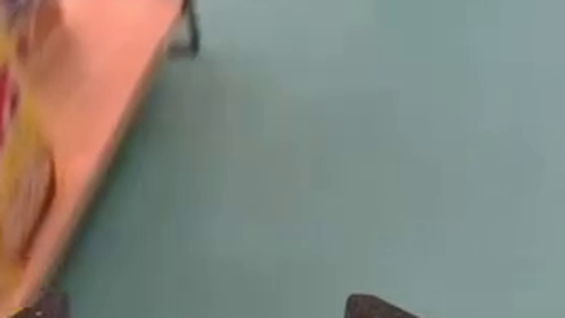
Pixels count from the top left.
Depth to the point at [481, 47], please. Answer in cm. Tell me briefly. Approximately 46.0 cm.
depth check: the point at [298, 11] beyond the point at [281, 217]? (Y/N) Y.
Estimate how far the point at [481, 47] lies from the point at [281, 217] in the physical scene. Answer in cm. Answer in a sentence. I get 17.7 cm.
